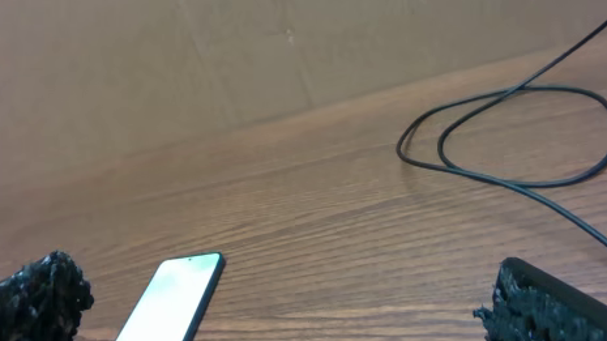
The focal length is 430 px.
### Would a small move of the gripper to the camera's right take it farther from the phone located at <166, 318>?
Yes.

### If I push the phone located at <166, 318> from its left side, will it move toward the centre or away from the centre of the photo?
Toward the centre.

